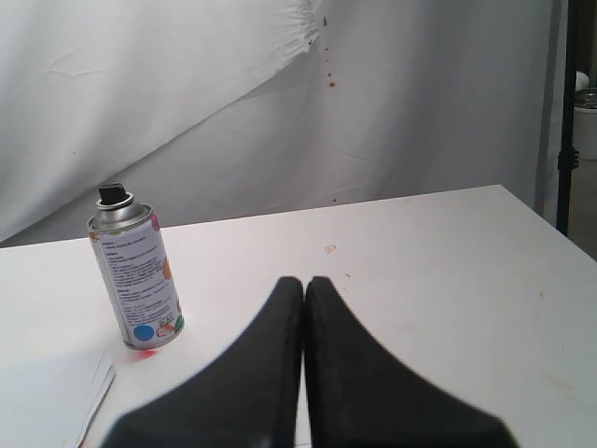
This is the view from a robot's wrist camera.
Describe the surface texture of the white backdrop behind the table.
It looks wrinkled, with soft folds and creases.
Which is farther away in this picture, the spot at pixel (28, 364) or the spot at pixel (345, 245)?
the spot at pixel (345, 245)
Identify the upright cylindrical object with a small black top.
It is a spray can.
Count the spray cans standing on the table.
One spray can.
